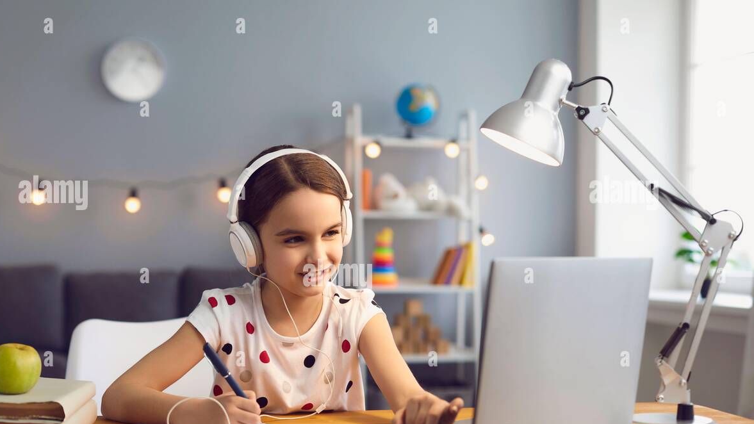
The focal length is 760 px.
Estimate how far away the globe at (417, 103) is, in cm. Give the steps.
Edge pixels: (395, 105), (439, 105)
Physical span: about 21.6 cm
Span in the image = 439 - 395 = 44 px
Distance = focal length * physical span / span in the image = 760 * 21.6 / 44 = 373.1 cm
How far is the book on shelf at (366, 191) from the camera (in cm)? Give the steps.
Edge pixels: (366, 168), (367, 210)
Physical span: about 20.5 cm
Span in the image = sqrt((367 - 366)^2 + (210 - 168)^2) = 42 px
Distance = focal length * physical span / span in the image = 760 * 20.5 / 42 = 371.0 cm
